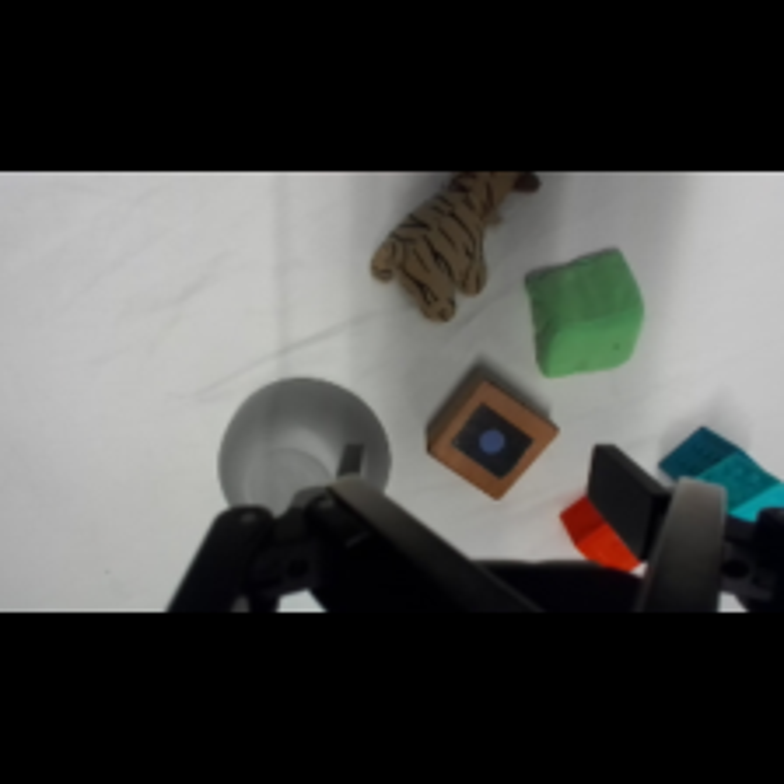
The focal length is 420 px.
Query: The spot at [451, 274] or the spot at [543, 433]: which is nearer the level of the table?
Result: The spot at [543, 433]
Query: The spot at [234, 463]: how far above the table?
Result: Roughly 47 mm
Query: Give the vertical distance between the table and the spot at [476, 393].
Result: Roughly 37 mm
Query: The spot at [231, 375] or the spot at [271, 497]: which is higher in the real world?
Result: The spot at [271, 497]
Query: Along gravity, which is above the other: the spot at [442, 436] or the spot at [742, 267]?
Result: The spot at [442, 436]
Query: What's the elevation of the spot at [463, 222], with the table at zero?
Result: Roughly 64 mm
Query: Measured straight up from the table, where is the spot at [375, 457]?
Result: Roughly 25 mm
